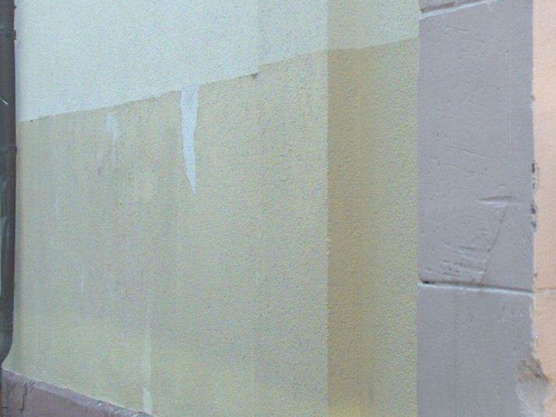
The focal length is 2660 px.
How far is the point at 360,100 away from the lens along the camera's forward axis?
8057 millimetres

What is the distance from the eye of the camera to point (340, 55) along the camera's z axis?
8.08m

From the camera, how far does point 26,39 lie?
1377cm

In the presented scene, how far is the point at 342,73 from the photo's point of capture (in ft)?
26.3

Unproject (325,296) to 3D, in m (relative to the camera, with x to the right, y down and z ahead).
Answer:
(0.15, 0.27, 8.18)

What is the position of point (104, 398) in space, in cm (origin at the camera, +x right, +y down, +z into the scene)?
(-79, 86, 1211)

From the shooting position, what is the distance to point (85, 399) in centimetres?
1243

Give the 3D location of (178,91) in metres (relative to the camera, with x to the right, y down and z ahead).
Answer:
(-0.40, -0.47, 10.66)

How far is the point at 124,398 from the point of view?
11716 millimetres

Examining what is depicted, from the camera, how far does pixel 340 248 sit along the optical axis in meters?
8.05

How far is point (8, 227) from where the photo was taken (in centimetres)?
1473

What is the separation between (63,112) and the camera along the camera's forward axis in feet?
42.8
